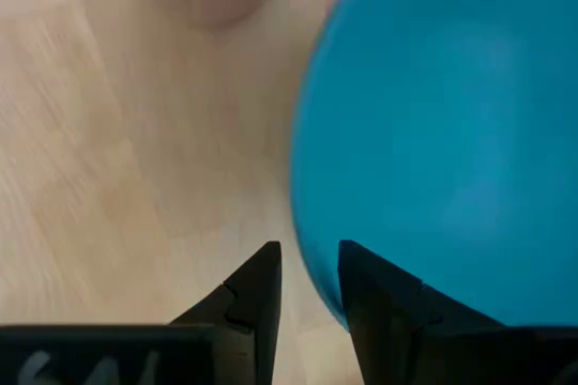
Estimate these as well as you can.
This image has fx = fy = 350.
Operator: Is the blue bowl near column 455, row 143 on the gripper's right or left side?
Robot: Right.
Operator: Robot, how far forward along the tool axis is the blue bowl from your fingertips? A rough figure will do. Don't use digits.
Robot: Fifty-eight millimetres.
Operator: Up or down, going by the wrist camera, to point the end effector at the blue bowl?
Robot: Up.
